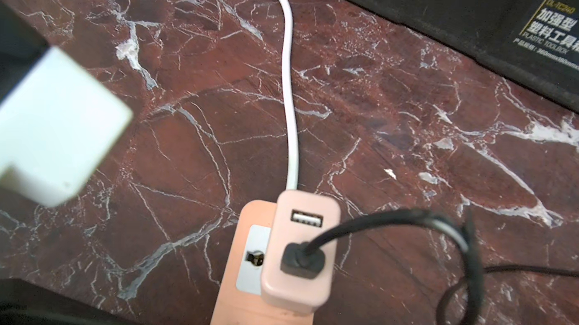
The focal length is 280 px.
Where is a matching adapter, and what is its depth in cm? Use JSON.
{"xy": [297, 271], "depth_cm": 9.7}
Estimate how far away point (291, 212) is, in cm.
11.1
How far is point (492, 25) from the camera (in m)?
0.210
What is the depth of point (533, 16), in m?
0.191
